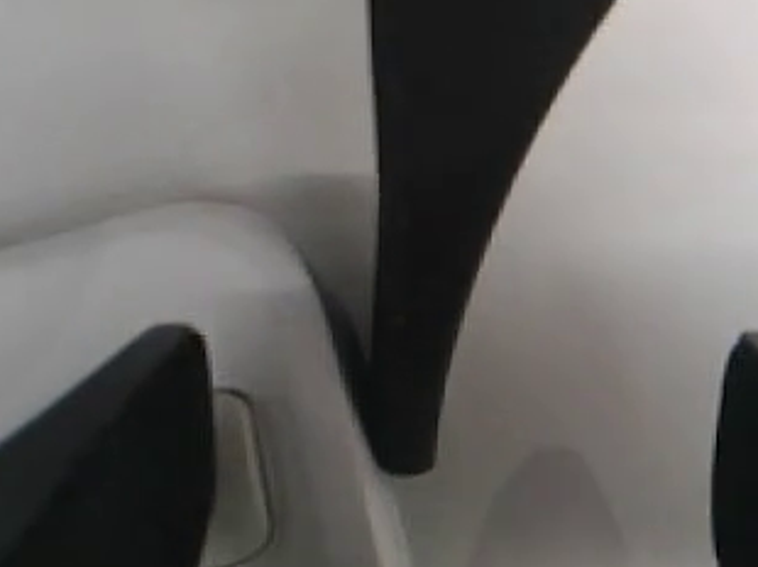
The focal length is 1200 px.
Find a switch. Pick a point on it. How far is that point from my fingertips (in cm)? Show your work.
Where the fingertips would meet: at (464, 477), depth ≈ 12.0 cm
Switch: at (240, 475), depth ≈ 12.5 cm
Ahead = object depth − fingertip depth = 12.5 − 12.0 = 0.5 cm
Right of the fingertips ≈ -2.3 cm
Down from the fingertips ≈ 0.1 cm
Total distance = √(ahead² + right² + down²) = √(0.5² + (-2.3)² + 0.1²) = 2.4 cm
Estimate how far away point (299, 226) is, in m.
0.16
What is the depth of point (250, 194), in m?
0.16
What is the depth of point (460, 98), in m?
0.10
